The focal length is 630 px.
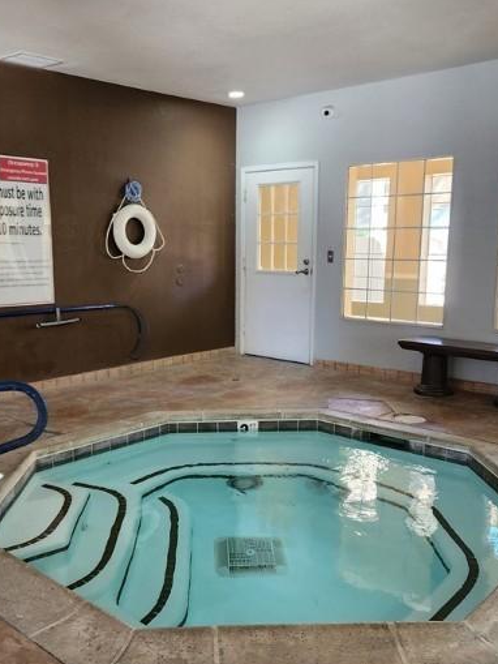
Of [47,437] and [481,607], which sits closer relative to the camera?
[481,607]

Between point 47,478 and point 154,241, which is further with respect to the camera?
point 154,241

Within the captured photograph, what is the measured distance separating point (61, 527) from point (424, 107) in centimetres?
447

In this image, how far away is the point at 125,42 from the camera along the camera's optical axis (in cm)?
442

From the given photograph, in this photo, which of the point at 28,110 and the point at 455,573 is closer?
the point at 455,573

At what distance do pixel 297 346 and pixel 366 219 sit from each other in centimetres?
144

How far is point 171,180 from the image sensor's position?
628 cm

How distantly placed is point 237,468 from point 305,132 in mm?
3605

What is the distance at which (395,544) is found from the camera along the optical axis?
126 inches

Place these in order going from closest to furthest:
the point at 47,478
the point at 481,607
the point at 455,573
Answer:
1. the point at 481,607
2. the point at 455,573
3. the point at 47,478

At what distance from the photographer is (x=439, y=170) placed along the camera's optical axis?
27.5 feet

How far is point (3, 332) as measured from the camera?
16.4 feet

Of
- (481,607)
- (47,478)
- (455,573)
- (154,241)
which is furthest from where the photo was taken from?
(154,241)

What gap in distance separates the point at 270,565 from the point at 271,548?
164mm

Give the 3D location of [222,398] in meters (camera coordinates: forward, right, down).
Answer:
(5.11, -0.22, 0.54)

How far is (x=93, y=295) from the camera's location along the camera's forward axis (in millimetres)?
5656

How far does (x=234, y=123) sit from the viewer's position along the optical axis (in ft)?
22.4

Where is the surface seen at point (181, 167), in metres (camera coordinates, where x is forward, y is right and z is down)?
(6.36, -0.67, -1.63)

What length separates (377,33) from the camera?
14.3 ft

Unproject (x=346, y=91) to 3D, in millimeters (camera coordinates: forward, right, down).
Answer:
(5978, 880, -2185)

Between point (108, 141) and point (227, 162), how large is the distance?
1532 mm

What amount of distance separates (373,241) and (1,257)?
13.6 ft

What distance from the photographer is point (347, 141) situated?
6.01 metres
